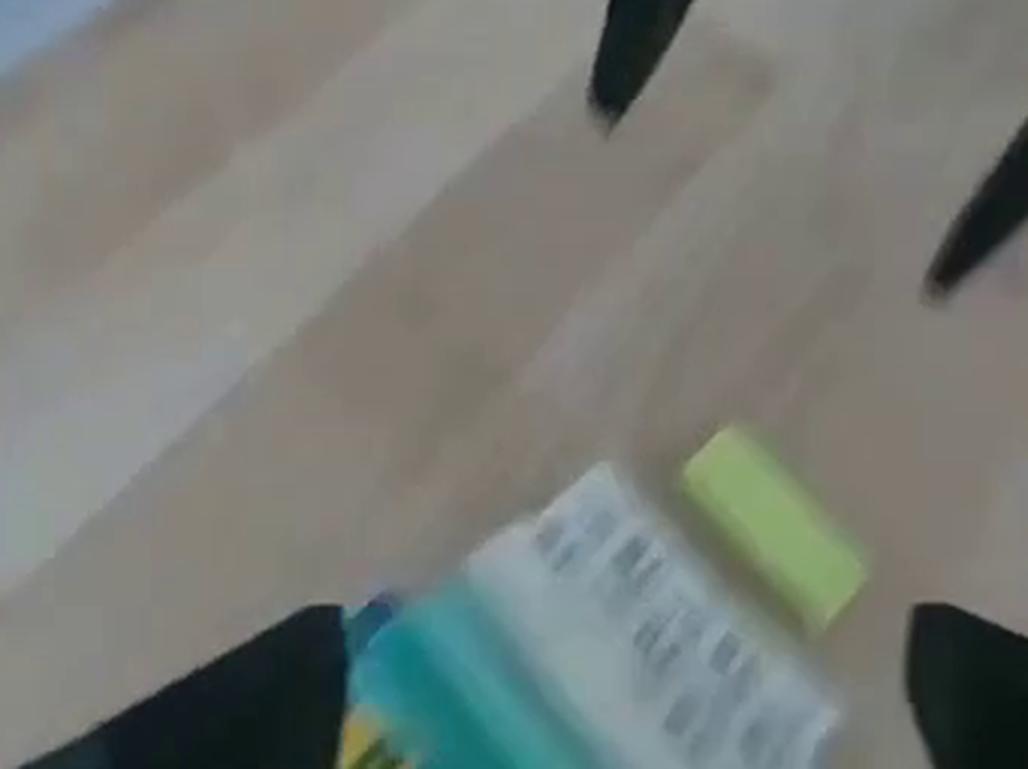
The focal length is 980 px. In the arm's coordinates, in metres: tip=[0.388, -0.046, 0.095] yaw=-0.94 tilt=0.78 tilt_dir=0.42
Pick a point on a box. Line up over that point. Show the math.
Box: pixel (568, 761)
Where the gripper would land: (533, 735)
Offset right in the image ≈ 0.006 m
Offset up in the image ≈ -0.004 m
Image right, in the arm's axes = (cos(yaw), sin(yaw)) = (cos(-0.94), sin(-0.94)) = (0.590, -0.808)
Image up, in the arm's axes = (-sin(yaw), cos(yaw)) = (0.808, 0.590)
Move = offset right × image right + offset up × image up = 0.006 × (0.590, -0.808) + (-0.004) × (0.808, 0.590) = (0.000, -0.007) m
Goal = tip + move = (0.388, -0.046) + (0.000, -0.007) = (0.388, -0.053) m
Length of the move = √(0.000² + (-0.007)²) = 0.007 m
Lined up already (within 0.02 m)? 0.007 < 0.02, so yes
